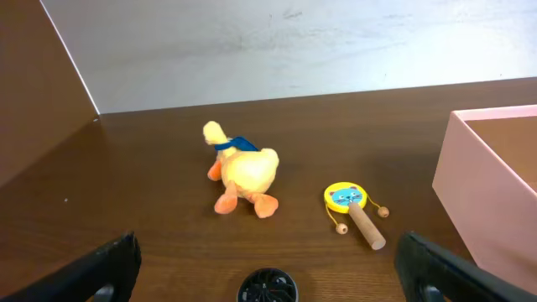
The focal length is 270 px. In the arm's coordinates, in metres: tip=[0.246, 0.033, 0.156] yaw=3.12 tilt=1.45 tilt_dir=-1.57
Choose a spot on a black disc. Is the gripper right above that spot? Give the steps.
Black disc: at (268, 288)
Spot straight below the gripper: below the image
Error right in the image: about -0.020 m
Error up in the image: about 0.070 m
Image right, in the arm's axes = (cos(yaw), sin(yaw)) = (cos(3.12), sin(3.12)) = (-1.000, 0.022)
Image up, in the arm's axes = (-sin(yaw), cos(yaw)) = (-0.022, -1.000)
Move = error right * image right + error up * image up = -0.020 * (-1.000, 0.022) + 0.070 * (-0.022, -1.000) = (0.018, -0.070) m
New position = tip + move = (0.246, 0.033) + (0.018, -0.070) = (0.264, -0.037) m
Distance to move = sqrt(0.018^2 + (-0.070)^2) = 0.072 m
Lined up (within 0.02 m)? 0.072 >= 0.02, so no
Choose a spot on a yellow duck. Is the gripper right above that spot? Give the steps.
Yellow duck: at (243, 171)
Spot straight below the gripper: below the image
Error right in the image: about -0.047 m
Error up in the image: about 0.205 m
Image right, in the arm's axes = (cos(yaw), sin(yaw)) = (cos(3.12), sin(3.12)) = (-1.000, 0.022)
Image up, in the arm's axes = (-sin(yaw), cos(yaw)) = (-0.022, -1.000)
Move = error right * image right + error up * image up = -0.047 * (-1.000, 0.022) + 0.205 * (-0.022, -1.000) = (0.042, -0.206) m
New position = tip + move = (0.246, 0.033) + (0.042, -0.206) = (0.288, -0.173) m
Distance to move = sqrt(0.042^2 + (-0.206)^2) = 0.210 m
Lined up (within 0.02 m)? 0.210 >= 0.02, so no
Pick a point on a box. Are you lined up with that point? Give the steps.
Box: at (478, 201)
Spot straight below the gripper: below the image
Error right in the image: about 0.174 m
Error up in the image: about 0.116 m
Image right, in the arm's axes = (cos(yaw), sin(yaw)) = (cos(3.12), sin(3.12)) = (-1.000, 0.022)
Image up, in the arm's axes = (-sin(yaw), cos(yaw)) = (-0.022, -1.000)
Move = error right * image right + error up * image up = 0.174 * (-1.000, 0.022) + 0.116 * (-0.022, -1.000) = (-0.177, -0.112) m
New position = tip + move = (0.246, 0.033) + (-0.177, -0.112) = (0.069, -0.079) m
Distance to move = sqrt((-0.177)^2 + (-0.112)^2) = 0.209 m
Lined up (within 0.02 m)? 0.209 >= 0.02, so no
